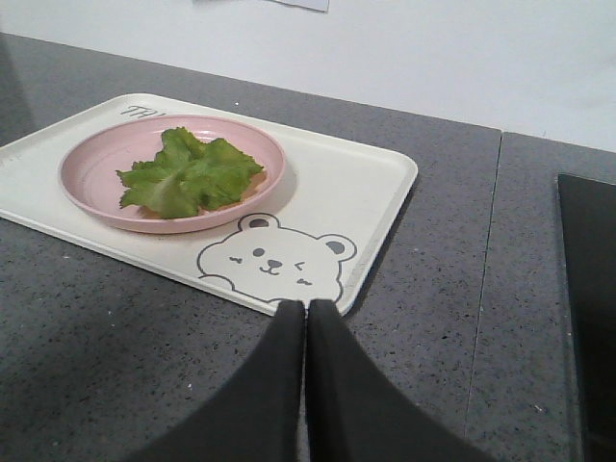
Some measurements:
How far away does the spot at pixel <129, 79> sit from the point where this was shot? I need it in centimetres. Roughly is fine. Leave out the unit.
69
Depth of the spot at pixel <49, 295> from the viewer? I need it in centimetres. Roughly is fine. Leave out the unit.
33
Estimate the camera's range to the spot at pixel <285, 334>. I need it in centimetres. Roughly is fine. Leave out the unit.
10
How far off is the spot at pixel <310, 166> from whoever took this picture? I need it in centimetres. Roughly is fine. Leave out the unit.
50
